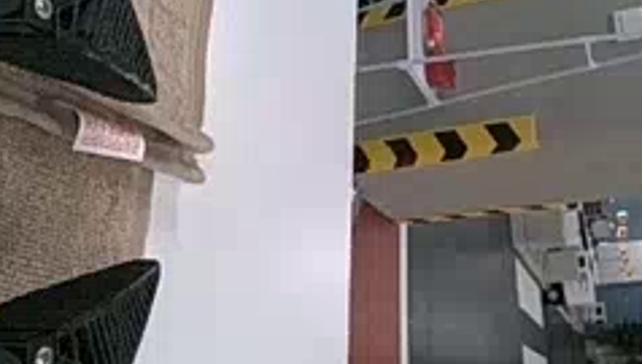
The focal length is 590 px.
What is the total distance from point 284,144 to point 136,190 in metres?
0.149

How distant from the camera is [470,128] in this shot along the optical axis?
208.0cm

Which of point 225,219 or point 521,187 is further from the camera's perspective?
point 521,187

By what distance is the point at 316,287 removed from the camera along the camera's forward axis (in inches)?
15.31

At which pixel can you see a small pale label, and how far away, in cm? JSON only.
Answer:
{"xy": [109, 138], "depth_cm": 21.7}

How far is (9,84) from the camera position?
0.630ft

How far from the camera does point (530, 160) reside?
7.046 ft

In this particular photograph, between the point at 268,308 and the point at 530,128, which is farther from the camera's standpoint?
the point at 530,128

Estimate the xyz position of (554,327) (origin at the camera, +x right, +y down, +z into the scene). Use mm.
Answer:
(3632, 2267, 8850)

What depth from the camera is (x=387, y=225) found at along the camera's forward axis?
2948 mm

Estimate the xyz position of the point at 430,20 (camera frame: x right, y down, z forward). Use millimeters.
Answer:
(384, -566, 2018)

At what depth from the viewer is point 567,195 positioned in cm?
247.0

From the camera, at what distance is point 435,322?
3.492 metres

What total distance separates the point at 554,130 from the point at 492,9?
0.562 metres

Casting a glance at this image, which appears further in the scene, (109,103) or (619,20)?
(619,20)

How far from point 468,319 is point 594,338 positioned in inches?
402.27

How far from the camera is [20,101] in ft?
0.641

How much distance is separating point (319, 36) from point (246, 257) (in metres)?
0.195
